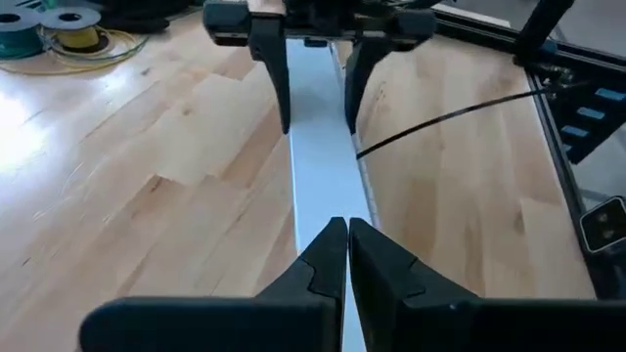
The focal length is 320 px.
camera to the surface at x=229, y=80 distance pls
43.4 centimeters

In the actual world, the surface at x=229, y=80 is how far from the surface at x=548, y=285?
43.3 centimeters

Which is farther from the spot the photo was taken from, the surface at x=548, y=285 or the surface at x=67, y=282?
the surface at x=548, y=285

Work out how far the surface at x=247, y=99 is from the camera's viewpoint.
41.2 centimeters

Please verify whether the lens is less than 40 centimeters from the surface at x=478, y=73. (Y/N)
N

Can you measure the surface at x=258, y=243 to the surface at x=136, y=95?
26.0 centimeters

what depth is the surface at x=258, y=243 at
28.4 centimeters

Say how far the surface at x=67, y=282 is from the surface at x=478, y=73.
61.0 centimeters

